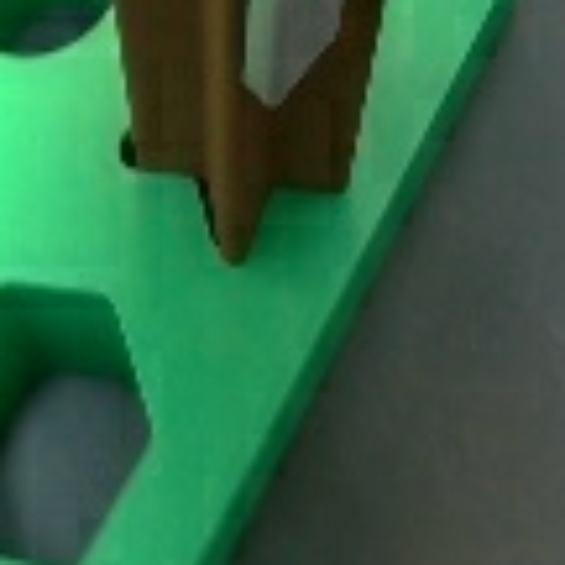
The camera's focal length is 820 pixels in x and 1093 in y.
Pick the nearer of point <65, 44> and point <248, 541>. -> Point <248, 541>
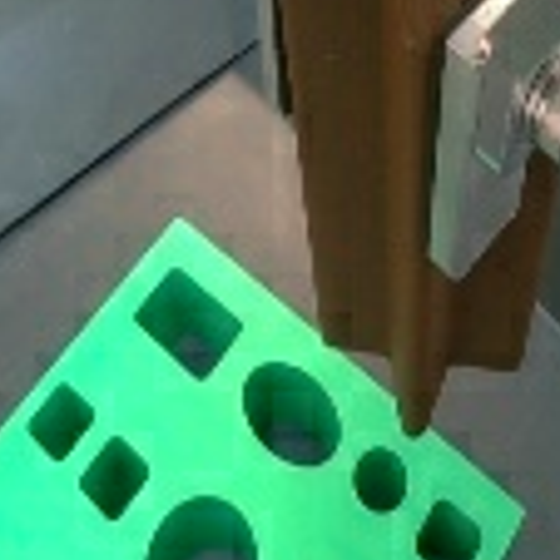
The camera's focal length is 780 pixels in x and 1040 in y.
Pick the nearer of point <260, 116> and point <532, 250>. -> Point <532, 250>
